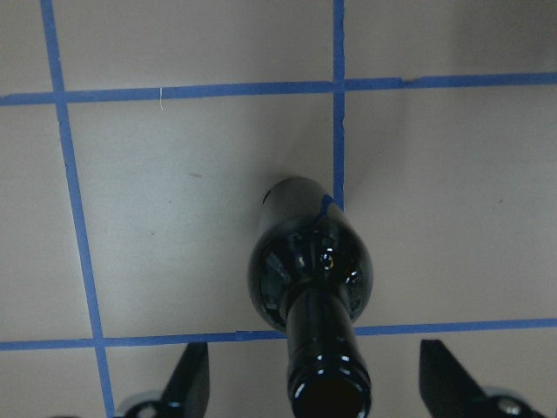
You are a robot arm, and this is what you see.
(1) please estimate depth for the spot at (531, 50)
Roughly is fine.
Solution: 0.34 m
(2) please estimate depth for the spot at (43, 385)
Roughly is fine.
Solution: 0.42 m
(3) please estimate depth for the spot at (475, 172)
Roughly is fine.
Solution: 0.37 m
